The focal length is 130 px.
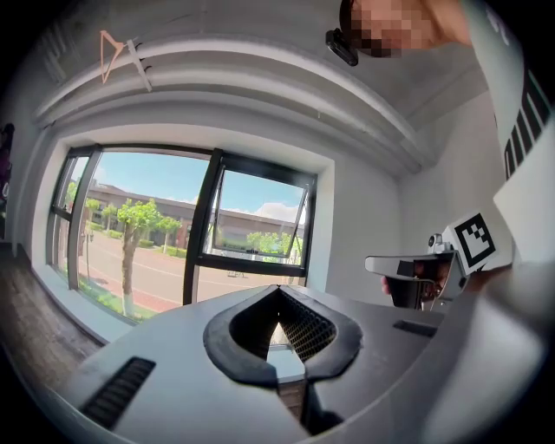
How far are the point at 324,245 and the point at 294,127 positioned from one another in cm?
92.4

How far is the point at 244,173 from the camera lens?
105.9 cm

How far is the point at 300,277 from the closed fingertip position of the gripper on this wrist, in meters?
1.039

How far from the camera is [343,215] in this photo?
89.6cm

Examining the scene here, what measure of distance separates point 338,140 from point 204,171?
3.911 feet

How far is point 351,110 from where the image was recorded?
25.55 inches

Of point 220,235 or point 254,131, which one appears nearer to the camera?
point 254,131

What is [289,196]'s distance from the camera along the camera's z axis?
128.6cm

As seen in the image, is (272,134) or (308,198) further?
(308,198)

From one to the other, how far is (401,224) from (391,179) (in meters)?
0.534

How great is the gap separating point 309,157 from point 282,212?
0.558m

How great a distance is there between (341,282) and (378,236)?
1.859 ft

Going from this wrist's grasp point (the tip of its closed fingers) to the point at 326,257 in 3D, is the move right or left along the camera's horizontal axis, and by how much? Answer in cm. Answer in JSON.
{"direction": "right", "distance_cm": 31.6}

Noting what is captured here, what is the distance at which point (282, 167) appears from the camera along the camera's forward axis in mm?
1120

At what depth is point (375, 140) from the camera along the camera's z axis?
0.840 metres

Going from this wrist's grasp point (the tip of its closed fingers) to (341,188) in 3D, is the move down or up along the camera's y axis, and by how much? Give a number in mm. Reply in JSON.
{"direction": "up", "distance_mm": 305}

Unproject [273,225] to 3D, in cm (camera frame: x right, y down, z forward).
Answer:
(-5.0, 3.1, 126.2)

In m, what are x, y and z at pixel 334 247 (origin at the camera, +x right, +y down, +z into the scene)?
(0.375, 0.175, 0.840)

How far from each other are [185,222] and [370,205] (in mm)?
1575

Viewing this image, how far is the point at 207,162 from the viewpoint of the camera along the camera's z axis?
102.5 cm

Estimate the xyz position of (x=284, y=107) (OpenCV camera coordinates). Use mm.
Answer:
(43, -804, 753)

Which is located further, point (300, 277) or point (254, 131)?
point (300, 277)

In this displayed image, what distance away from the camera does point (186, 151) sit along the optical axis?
0.913m

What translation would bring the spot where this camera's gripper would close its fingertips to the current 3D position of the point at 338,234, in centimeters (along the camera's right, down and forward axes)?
(40.7, 3.5, 75.3)

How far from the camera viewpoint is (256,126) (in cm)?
79.3
